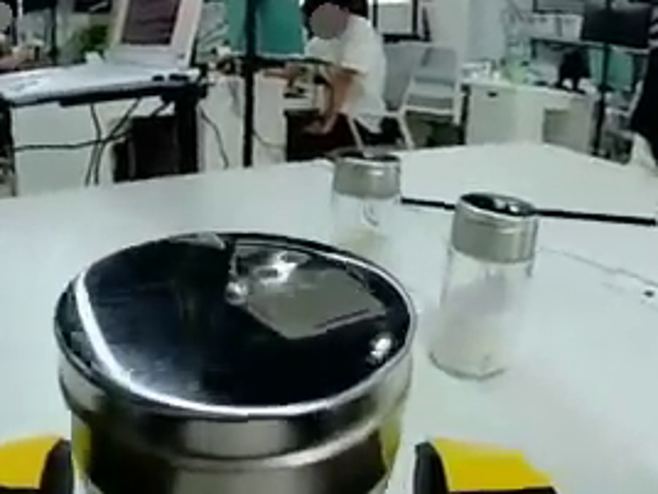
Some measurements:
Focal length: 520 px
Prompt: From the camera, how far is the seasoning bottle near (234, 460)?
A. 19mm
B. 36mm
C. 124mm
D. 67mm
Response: D

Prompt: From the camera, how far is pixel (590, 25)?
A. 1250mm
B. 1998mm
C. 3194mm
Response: C

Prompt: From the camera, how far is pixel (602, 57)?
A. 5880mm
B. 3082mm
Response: B

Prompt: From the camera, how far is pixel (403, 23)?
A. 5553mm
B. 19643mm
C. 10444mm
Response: A

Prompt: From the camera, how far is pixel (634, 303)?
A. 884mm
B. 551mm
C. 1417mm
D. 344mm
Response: D

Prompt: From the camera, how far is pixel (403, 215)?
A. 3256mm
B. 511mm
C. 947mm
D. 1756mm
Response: B

